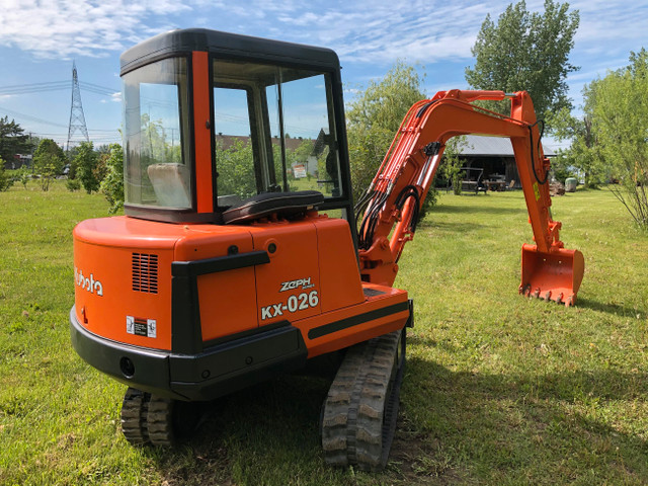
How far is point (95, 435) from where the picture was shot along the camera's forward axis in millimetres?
3900

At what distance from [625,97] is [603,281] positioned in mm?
6600

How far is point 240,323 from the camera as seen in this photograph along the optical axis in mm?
2939

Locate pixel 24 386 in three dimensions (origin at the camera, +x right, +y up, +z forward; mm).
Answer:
(-2695, -1290, 4676)

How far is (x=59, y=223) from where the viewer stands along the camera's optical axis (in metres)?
14.1

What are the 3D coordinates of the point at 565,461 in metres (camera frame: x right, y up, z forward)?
(1.66, -1.50, 3.57)

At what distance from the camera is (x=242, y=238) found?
2.92 metres

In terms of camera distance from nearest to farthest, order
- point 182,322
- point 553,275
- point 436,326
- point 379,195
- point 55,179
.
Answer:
point 182,322, point 379,195, point 436,326, point 553,275, point 55,179

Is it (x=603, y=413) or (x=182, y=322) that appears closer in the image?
(x=182, y=322)

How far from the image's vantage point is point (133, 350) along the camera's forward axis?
2863 millimetres

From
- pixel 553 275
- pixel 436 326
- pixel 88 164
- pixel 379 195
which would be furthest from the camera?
pixel 88 164

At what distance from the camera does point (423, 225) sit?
1578 centimetres

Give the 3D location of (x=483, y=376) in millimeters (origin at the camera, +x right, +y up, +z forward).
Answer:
(1509, -1260, 4914)

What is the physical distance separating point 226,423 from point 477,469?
1.88m

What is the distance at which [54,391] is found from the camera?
4.60 meters

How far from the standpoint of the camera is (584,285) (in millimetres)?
8141

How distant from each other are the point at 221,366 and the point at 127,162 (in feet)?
5.35

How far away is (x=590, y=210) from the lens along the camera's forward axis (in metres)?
20.8

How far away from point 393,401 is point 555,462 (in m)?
1.18

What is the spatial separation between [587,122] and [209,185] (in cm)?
4719

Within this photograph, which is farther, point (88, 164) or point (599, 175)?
point (88, 164)

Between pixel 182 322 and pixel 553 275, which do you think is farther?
pixel 553 275

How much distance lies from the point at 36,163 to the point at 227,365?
36.1m
